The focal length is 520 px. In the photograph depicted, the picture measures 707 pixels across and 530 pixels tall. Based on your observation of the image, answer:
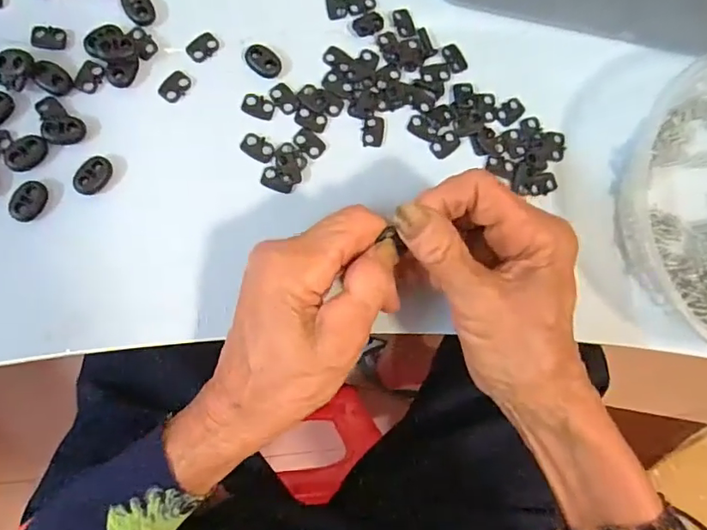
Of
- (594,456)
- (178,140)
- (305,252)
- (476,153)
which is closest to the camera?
(305,252)

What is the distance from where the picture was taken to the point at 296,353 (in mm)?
224

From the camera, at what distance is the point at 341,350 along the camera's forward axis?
22.6 centimetres

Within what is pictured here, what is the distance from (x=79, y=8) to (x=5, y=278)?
1.950ft

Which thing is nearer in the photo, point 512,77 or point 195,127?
point 195,127

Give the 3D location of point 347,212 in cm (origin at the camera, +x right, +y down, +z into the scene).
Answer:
(-0.3, -2.4, 23.9)

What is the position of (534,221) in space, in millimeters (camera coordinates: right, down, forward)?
(81, -20, 244)

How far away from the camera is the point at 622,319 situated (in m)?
0.32

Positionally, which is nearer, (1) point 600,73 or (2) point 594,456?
(2) point 594,456

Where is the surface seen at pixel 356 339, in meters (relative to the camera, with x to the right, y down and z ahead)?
(0.001, 0.032, 0.229)

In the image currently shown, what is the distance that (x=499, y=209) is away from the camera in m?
0.25

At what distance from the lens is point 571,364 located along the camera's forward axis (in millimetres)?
246

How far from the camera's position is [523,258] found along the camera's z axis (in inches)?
9.73

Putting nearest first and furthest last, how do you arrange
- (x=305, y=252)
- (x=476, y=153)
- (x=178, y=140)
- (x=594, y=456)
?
(x=305, y=252)
(x=594, y=456)
(x=178, y=140)
(x=476, y=153)

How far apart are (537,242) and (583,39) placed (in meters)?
0.17

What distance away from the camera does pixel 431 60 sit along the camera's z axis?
32.0cm

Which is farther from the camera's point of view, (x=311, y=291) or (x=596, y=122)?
(x=596, y=122)

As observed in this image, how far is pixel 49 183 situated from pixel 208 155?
83 millimetres

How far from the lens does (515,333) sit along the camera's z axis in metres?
0.23

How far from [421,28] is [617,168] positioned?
0.14 meters

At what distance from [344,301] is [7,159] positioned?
0.624 feet

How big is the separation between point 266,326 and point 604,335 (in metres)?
0.21

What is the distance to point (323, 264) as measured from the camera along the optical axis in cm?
22.7
